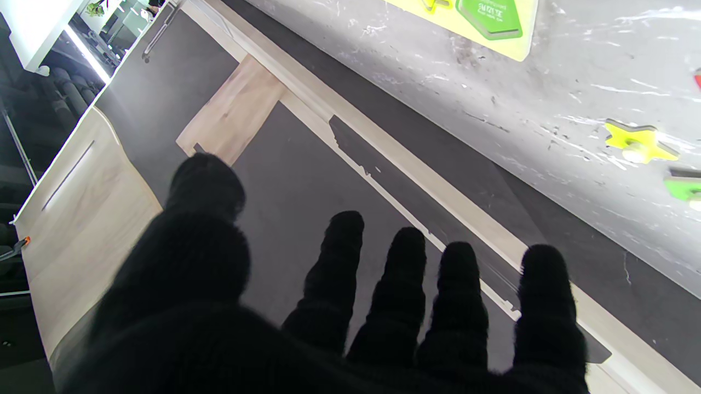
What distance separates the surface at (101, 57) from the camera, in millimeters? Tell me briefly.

Close to 2573 millimeters.

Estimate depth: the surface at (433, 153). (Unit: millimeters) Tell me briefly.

498 millimeters, roughly.

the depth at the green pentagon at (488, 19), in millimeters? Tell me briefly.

Looks like 187 millimeters.

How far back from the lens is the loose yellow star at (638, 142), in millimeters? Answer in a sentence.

Its depth is about 188 millimeters.

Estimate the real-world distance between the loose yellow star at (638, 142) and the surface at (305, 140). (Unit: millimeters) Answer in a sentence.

That's roughly 484 millimeters.

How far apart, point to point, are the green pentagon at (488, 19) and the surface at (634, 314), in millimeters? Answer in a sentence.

My estimate is 434 millimeters.

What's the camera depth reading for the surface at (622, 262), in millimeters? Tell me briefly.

About 376 millimeters.

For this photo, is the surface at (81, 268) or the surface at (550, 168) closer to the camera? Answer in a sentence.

Pretty sure it's the surface at (550, 168).

